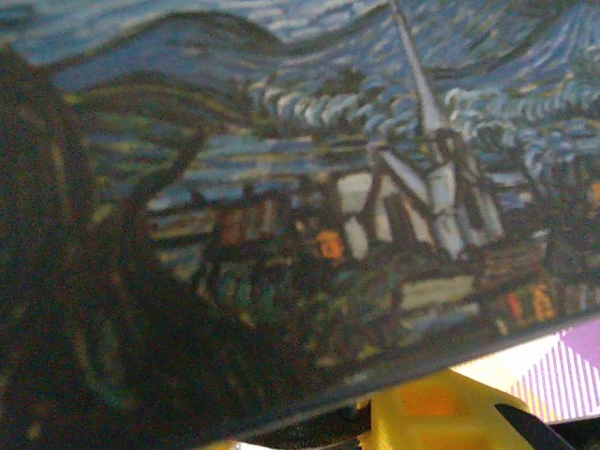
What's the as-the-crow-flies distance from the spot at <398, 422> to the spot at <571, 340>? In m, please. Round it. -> 0.66 meters or so.
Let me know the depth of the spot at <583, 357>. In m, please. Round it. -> Depth: 0.55 meters.
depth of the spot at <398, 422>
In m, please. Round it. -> It's 0.06 meters away.
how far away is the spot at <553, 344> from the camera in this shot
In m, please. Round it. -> It's 0.57 meters away.
